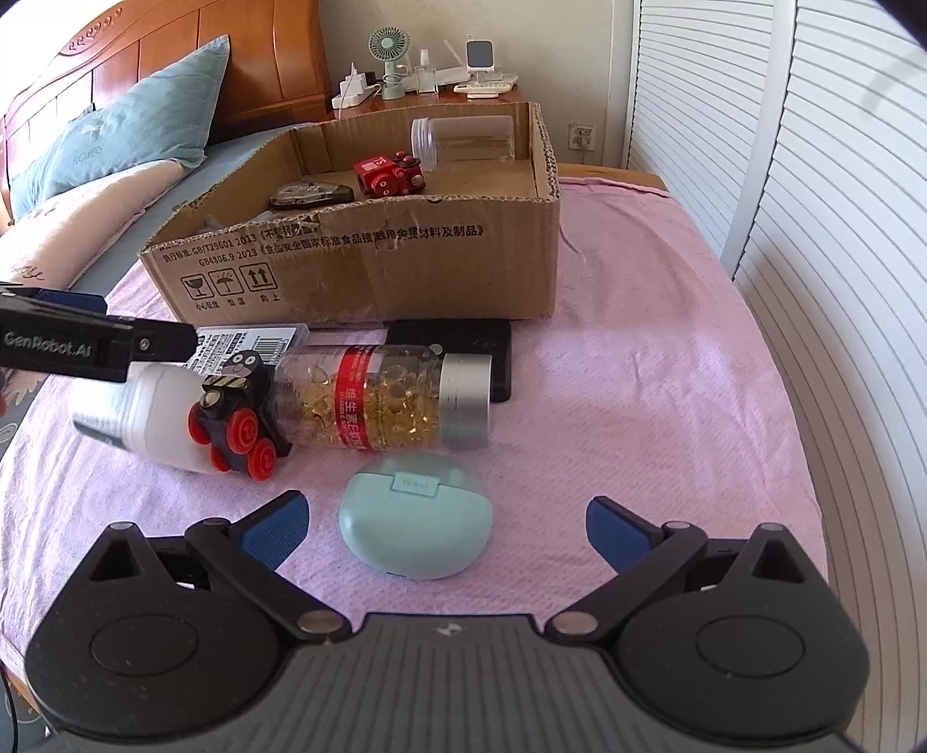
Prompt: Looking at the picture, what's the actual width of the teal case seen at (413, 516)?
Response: about 5.8 centimetres

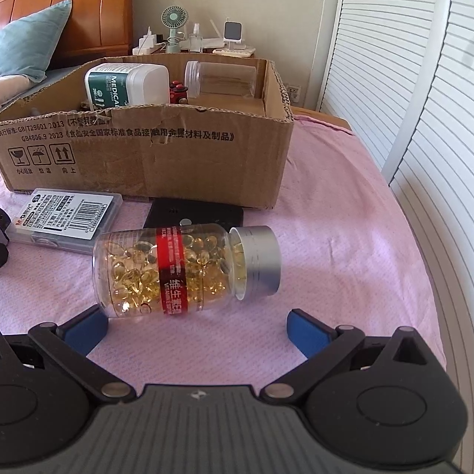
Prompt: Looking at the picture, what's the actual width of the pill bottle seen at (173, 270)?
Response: about 4.2 centimetres

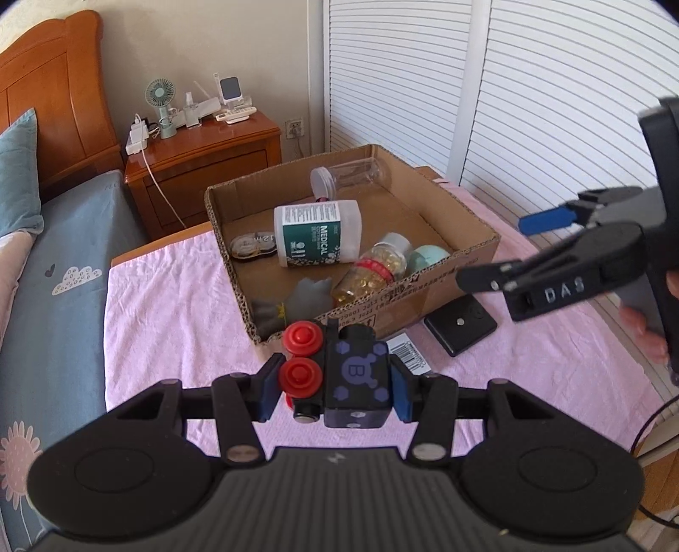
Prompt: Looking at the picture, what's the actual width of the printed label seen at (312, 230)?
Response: about 5.4 centimetres

